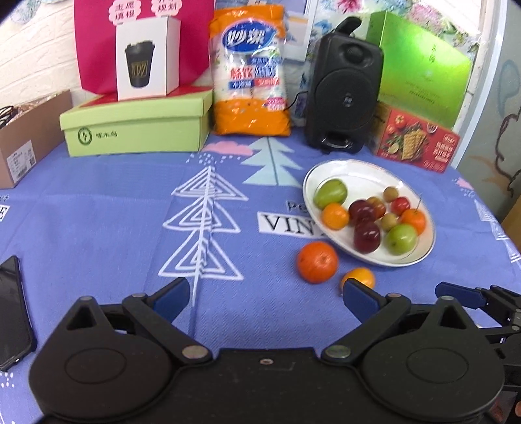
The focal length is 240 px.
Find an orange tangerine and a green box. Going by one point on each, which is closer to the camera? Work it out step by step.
Orange tangerine: pixel (316, 262), depth ≈ 22.1 cm
Green box: pixel (420, 68), depth ≈ 35.6 cm
Comparison: 22.1 < 35.6
Closer to the camera: orange tangerine
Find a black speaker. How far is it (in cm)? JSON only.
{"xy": [344, 88], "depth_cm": 35.2}
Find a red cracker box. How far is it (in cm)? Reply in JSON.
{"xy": [417, 140], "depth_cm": 41.8}
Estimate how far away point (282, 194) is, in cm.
32.5
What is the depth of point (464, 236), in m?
0.321
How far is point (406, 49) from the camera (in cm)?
33.3
